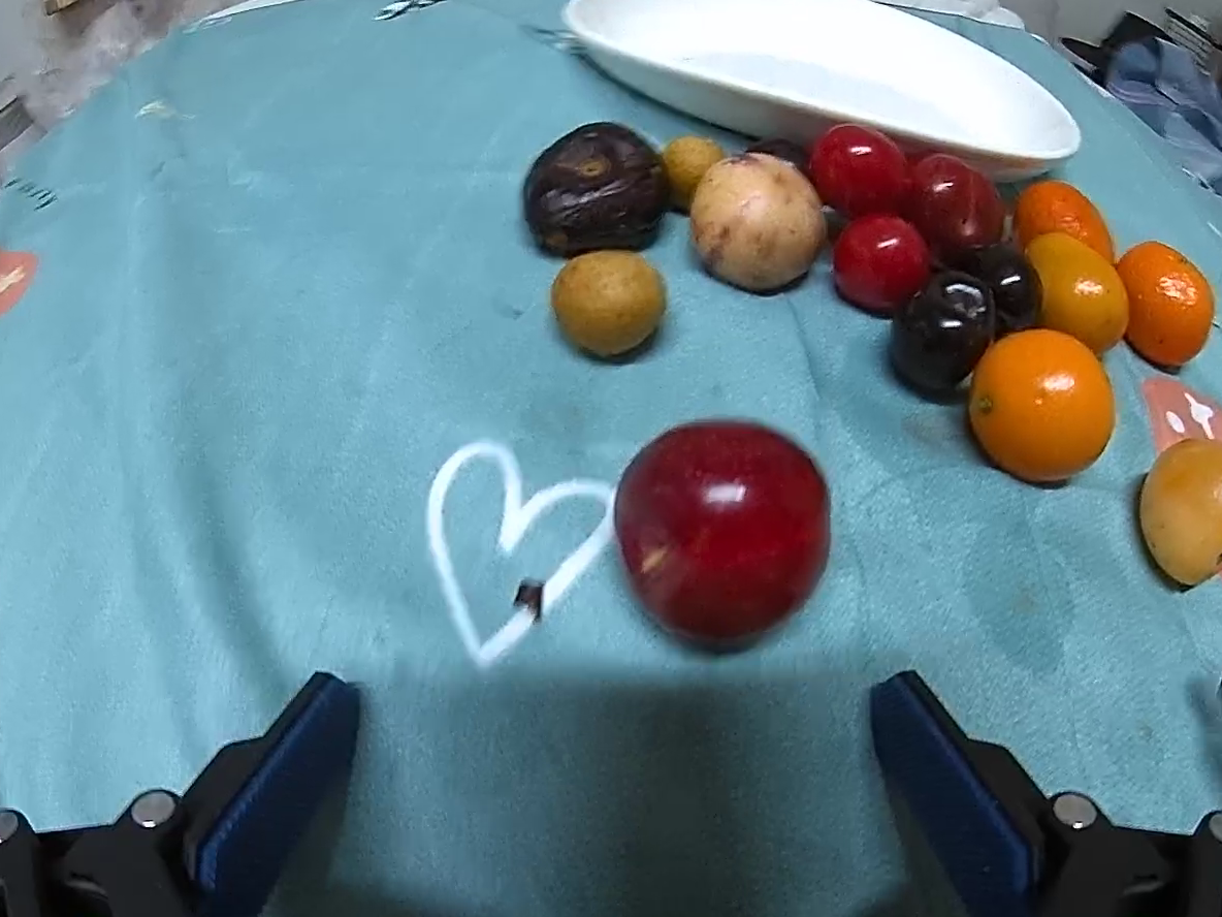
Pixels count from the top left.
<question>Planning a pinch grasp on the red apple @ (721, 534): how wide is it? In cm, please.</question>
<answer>Close to 3.5 centimeters.</answer>
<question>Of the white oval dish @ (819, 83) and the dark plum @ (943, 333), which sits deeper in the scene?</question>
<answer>That would be the white oval dish.</answer>
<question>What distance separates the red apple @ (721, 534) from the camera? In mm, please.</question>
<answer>94 millimeters.</answer>
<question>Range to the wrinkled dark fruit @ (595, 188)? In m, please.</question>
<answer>0.163 meters.</answer>
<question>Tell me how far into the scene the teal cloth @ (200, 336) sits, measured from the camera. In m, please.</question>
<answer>It's about 0.152 meters away.</answer>
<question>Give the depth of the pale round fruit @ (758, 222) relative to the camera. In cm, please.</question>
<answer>That's 15.4 centimeters.</answer>
